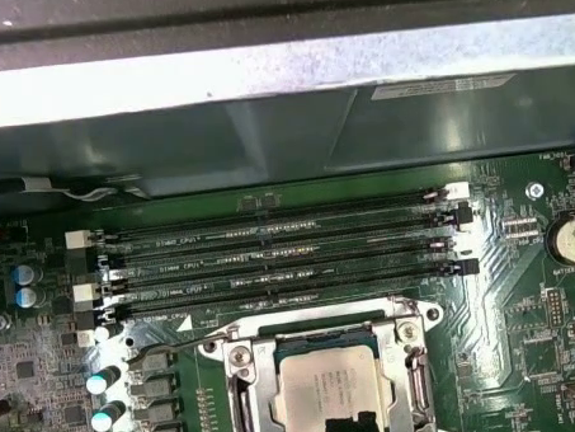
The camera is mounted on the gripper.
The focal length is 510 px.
Camera distance of point (444, 305)? -> Approx. 8.2 inches.
Depth reading at point (559, 258)? -> Approx. 8.2 inches.
Where along the depth axis is the cpu cover located at (240, 399), counting from the camera? -> Approx. 8.0 inches.
Tell me the distance between the camera and point (562, 417). -> Approx. 8.1 inches.
Along the viewing direction, how far away is point (221, 395)? -> Approx. 8.1 inches.
What's the camera depth reading for point (295, 221)? -> Approx. 8.3 inches.
